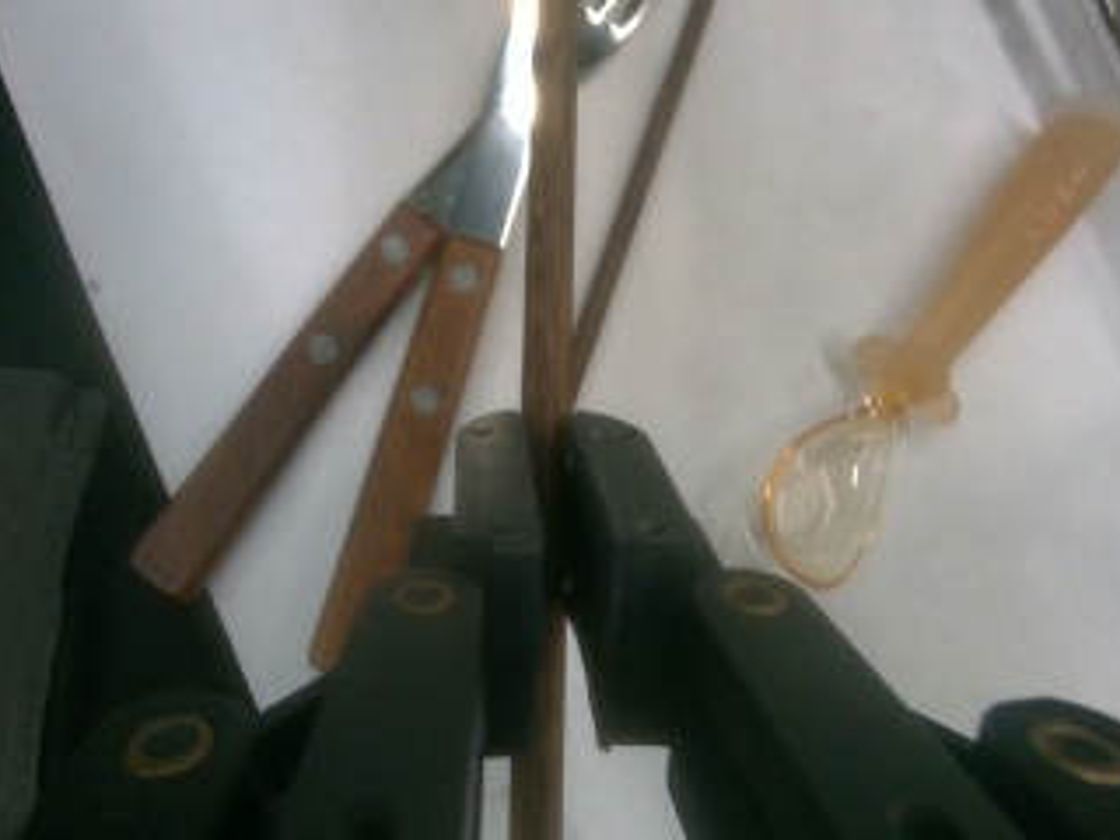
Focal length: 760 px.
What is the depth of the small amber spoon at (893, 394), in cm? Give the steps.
Actual span: about 12.2 cm
Opposite edges: (785, 561), (1080, 110)
Span in pixels = sqrt((1080 - 785)^2 + (561 - 110)^2) = 539 px
Depth = focal length * actual span / span in pixels = 760 * 12.2 / 539 = 17.2 cm
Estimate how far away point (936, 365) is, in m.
0.168
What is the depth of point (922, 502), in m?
0.176
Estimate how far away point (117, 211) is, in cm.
17.3
